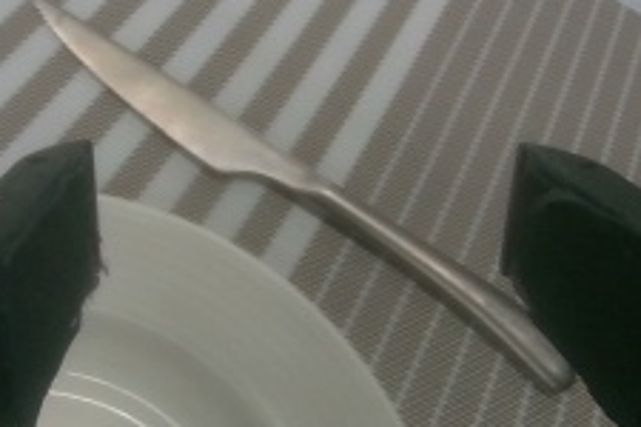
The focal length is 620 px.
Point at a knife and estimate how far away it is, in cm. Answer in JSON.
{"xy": [235, 152], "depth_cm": 22.5}
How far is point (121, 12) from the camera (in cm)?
24.2
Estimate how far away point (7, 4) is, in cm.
23.3
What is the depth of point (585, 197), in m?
0.073
